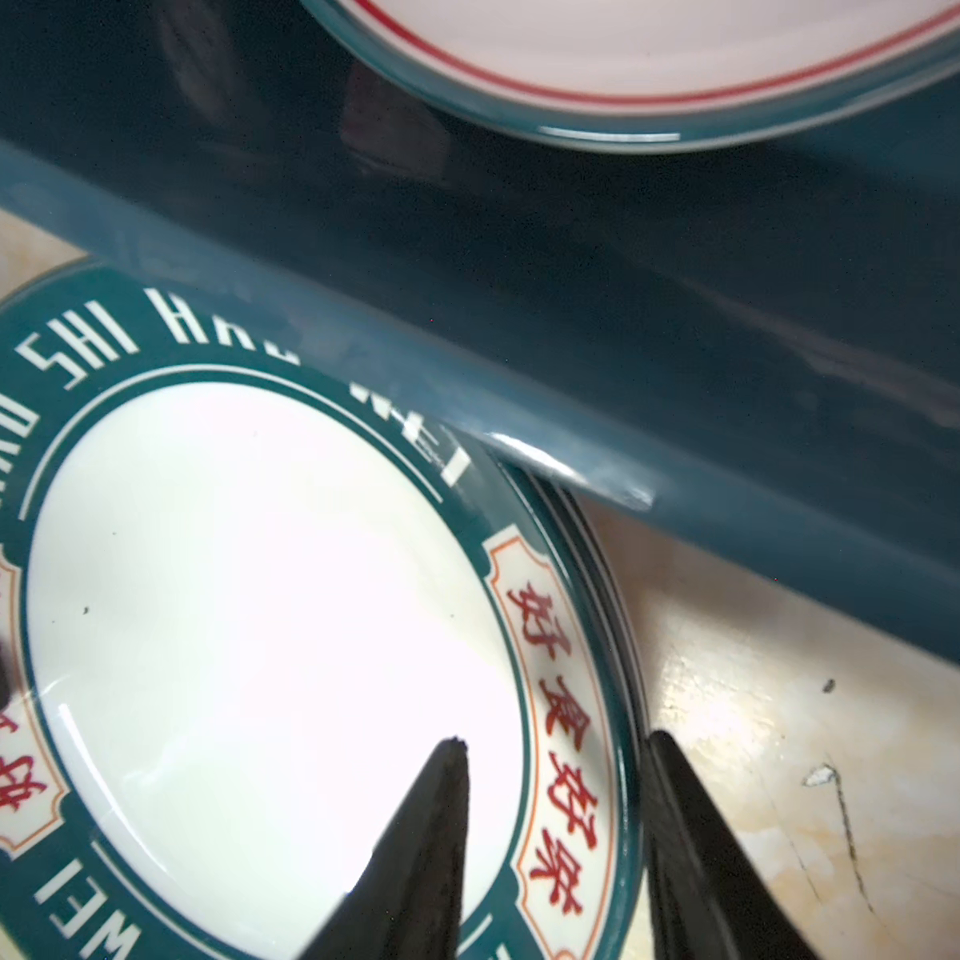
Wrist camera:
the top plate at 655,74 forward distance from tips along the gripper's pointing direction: 1.4 inches
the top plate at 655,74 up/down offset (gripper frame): up 3.9 inches
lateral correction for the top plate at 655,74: right
